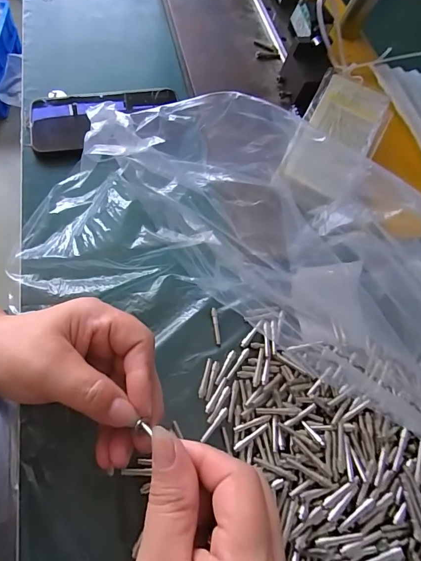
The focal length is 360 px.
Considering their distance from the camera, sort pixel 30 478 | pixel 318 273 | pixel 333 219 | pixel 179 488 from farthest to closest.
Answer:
pixel 318 273
pixel 333 219
pixel 30 478
pixel 179 488

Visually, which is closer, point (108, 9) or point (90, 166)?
point (90, 166)

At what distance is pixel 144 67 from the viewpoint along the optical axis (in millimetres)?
397

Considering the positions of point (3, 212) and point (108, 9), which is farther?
point (3, 212)

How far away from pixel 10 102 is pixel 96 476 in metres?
1.295

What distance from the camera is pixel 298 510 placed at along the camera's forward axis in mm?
263

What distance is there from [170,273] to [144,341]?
3.83 inches

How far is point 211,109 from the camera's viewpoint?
228mm

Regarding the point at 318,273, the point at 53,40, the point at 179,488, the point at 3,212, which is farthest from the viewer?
the point at 3,212

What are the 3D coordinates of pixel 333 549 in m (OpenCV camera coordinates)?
(0.072, 0.163, 0.263)

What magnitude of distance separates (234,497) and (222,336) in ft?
0.444

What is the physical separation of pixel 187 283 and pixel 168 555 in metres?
0.184

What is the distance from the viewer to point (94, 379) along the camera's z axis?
21.2 centimetres

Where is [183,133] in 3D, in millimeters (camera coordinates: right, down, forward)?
(-19, -104, 235)

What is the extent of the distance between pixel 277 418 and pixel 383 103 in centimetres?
30.9

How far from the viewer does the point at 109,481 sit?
256mm

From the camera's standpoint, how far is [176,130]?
0.763ft

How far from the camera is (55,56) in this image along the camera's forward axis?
37.6cm

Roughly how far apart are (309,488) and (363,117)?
1.053 feet

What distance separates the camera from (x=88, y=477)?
0.254 m

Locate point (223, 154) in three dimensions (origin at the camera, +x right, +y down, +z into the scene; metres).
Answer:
(0.009, -0.096, 0.259)

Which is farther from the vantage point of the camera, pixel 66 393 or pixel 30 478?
pixel 30 478

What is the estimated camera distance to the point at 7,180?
111.2cm
